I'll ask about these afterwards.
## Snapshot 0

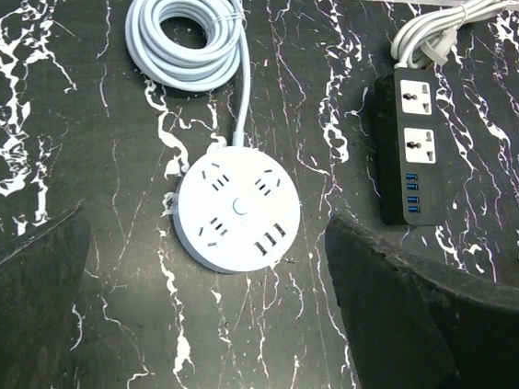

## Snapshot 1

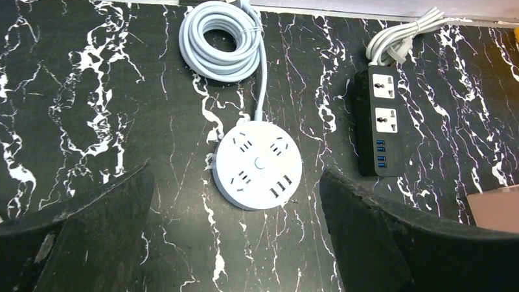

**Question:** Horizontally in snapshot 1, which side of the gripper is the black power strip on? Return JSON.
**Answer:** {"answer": "right"}

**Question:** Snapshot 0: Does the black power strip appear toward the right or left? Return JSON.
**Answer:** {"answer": "right"}

